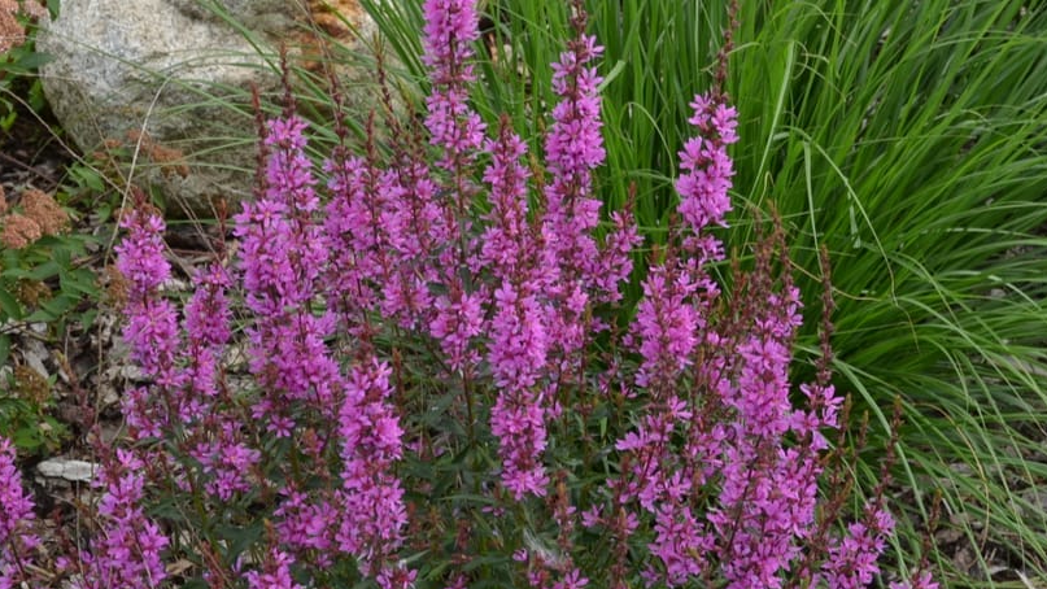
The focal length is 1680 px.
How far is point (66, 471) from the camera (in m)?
3.75
